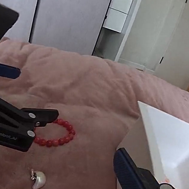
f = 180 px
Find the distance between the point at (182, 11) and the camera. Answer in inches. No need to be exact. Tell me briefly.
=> The camera sees the point at (182, 11) at a depth of 82 inches.
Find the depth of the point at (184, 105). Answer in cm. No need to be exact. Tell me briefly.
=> The point at (184, 105) sits 53 centimeters from the camera.
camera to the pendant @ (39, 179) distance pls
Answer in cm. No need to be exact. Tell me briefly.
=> Along the camera's viewing axis, the pendant @ (39, 179) is 20 centimeters out.
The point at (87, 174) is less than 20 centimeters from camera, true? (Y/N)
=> N
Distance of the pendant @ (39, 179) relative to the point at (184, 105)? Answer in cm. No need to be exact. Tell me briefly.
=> The distance of the point at (184, 105) from the pendant @ (39, 179) is about 49 centimeters.
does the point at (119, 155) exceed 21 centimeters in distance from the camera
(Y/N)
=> N
